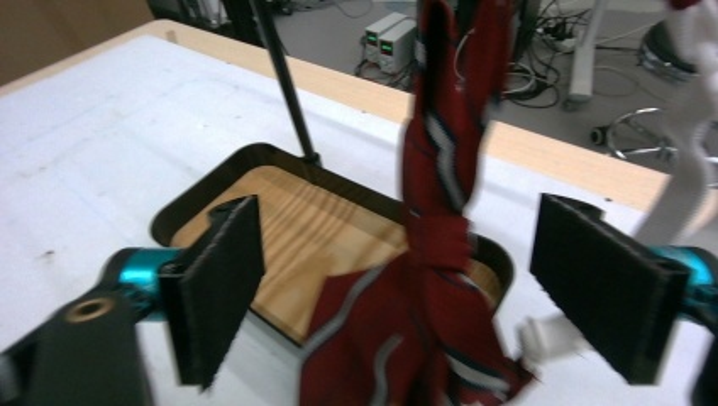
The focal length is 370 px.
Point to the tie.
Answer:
[441,170]

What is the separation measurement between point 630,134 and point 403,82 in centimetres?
82.6

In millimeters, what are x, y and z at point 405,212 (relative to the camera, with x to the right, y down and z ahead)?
(14, 3, 113)

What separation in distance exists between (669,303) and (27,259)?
34.4 cm

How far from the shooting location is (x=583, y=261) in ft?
0.270

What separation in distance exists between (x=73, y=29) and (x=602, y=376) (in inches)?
79.10

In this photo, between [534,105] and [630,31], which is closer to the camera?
[534,105]

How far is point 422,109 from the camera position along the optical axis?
0.103 metres

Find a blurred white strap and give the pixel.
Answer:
[686,178]

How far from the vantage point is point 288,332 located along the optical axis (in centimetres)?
18.0

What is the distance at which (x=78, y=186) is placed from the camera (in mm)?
304

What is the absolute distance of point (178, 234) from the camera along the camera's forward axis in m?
0.236

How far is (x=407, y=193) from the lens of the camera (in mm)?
110

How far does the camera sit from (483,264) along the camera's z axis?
198mm

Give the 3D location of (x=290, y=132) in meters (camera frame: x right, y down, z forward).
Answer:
(-0.059, -0.060, 0.319)

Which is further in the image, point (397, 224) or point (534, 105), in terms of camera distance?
point (534, 105)

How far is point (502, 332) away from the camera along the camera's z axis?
0.616 feet

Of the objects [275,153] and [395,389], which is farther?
[275,153]

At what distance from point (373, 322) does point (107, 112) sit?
384 mm
